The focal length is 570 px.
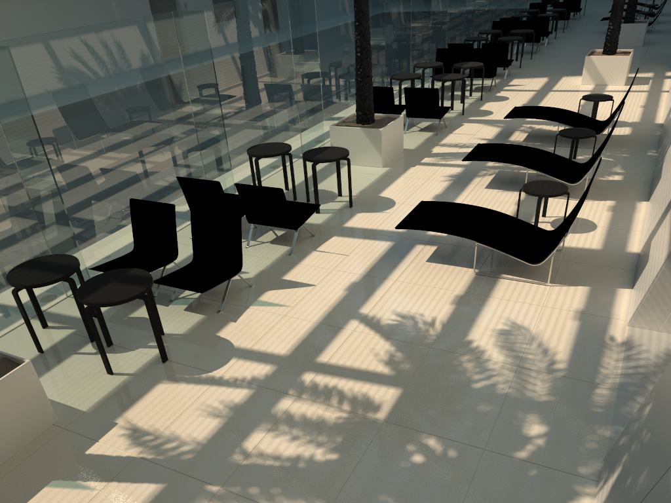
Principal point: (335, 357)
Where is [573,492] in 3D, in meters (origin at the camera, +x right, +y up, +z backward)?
(1.65, -0.93, -3.95)

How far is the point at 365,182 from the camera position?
9421 mm

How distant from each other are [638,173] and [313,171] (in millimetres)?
5113

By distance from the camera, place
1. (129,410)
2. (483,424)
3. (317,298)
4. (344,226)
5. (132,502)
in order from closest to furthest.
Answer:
(132,502) < (483,424) < (129,410) < (317,298) < (344,226)

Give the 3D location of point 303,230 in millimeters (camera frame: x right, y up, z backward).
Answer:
(-451, 1767, -7950)

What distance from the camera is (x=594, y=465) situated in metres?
4.13

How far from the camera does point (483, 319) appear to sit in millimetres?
5808

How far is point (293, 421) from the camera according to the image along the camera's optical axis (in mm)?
4731

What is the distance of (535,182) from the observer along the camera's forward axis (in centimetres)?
746

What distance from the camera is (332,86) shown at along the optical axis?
1123cm

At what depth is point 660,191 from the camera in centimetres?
730

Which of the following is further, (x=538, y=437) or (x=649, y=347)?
(x=649, y=347)

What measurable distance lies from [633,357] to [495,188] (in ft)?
14.7

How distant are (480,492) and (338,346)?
84.3 inches

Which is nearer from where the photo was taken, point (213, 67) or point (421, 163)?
point (213, 67)

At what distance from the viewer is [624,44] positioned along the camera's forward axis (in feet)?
60.2

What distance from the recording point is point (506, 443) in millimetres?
4364

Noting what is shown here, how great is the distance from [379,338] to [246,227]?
3.50m

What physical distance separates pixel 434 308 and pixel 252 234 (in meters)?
3.17

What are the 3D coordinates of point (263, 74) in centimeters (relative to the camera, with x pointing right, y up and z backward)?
(-116, 456, -921)

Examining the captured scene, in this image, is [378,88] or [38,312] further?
[378,88]

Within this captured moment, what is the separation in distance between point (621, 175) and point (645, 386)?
543 cm

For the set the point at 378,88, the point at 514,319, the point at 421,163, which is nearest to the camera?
the point at 514,319
